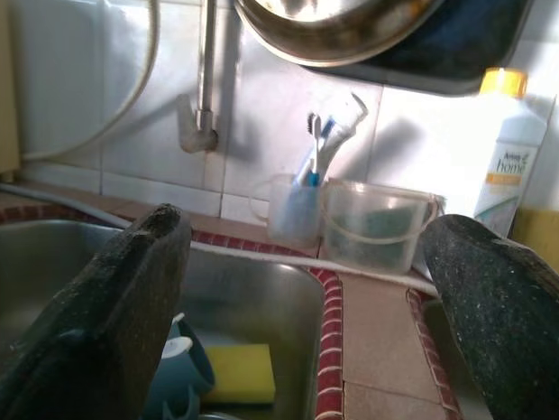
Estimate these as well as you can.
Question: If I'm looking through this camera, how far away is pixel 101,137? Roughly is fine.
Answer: The distance from the camera to pixel 101,137 is 523 mm.

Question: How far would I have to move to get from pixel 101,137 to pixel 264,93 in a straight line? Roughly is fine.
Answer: The distance from pixel 101,137 to pixel 264,93 is 249 mm.

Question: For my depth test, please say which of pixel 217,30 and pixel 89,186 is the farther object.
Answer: Measured from the camera, the farther of pixel 217,30 and pixel 89,186 is pixel 89,186.

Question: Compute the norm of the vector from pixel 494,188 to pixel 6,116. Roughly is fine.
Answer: As the crow flies, pixel 494,188 to pixel 6,116 is 614 mm.

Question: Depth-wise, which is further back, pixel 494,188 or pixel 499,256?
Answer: Comparing pixel 499,256 and pixel 494,188, the more distant object is pixel 494,188.

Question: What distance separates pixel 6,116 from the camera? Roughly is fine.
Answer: From where the picture was taken, pixel 6,116 is about 495 mm away.

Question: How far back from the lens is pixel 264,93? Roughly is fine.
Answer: The distance between the lens and pixel 264,93 is 471 mm.

